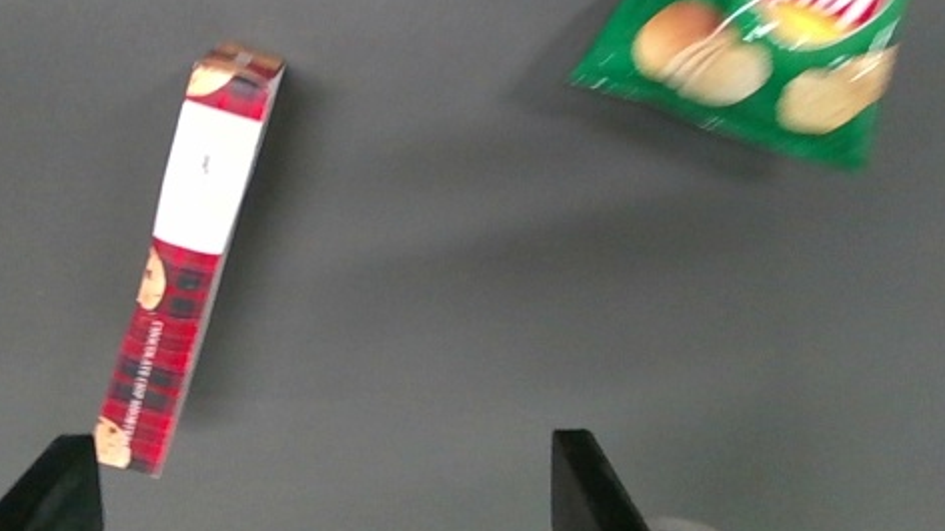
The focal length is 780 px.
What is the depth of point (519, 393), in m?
0.516
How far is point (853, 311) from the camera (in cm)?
50.5
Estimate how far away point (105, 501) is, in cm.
53.2
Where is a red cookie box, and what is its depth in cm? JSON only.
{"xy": [191, 265], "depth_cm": 38.5}
